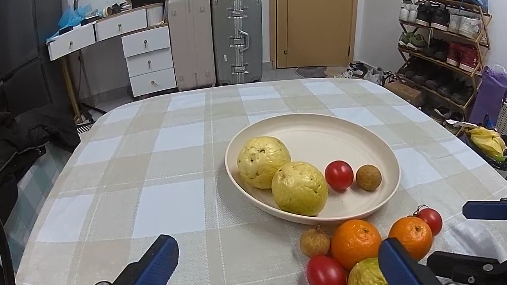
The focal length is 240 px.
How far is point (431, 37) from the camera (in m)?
1.461
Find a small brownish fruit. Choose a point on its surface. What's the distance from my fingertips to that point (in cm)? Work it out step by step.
Where the fingertips would meet: pixel (278, 230), depth ≈ 13.1 cm
Small brownish fruit: pixel (367, 177), depth ≈ 28.6 cm
Ahead = object depth - fingertip depth = 28.6 - 13.1 = 15.5 cm
Right of the fingertips ≈ 11.1 cm
Down from the fingertips ≈ -2.2 cm
Total distance = √(ahead² + right² + down²) = √(15.5² + 11.1² + (-2.2)²) = 19.2 cm
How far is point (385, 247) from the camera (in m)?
0.100
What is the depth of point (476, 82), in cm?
127.0
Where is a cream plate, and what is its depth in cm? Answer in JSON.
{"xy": [317, 140], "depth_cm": 38.3}
